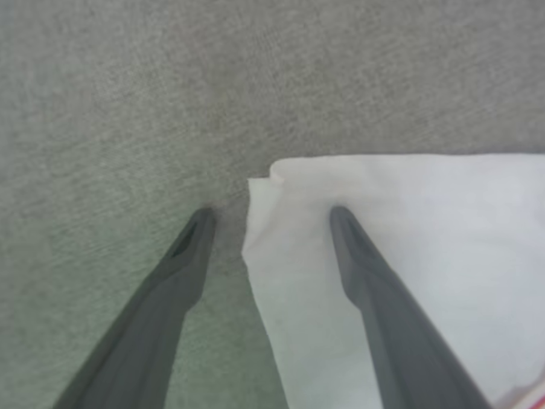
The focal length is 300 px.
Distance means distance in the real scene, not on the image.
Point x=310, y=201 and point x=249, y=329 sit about 5.1 cm from each other.
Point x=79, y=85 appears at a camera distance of 10.0 cm.
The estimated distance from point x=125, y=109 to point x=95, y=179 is 2.6 cm.
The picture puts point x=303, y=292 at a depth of 10.5 cm.
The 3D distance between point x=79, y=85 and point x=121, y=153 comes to 2.8 cm.
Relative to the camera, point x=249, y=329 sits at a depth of 10.7 cm.
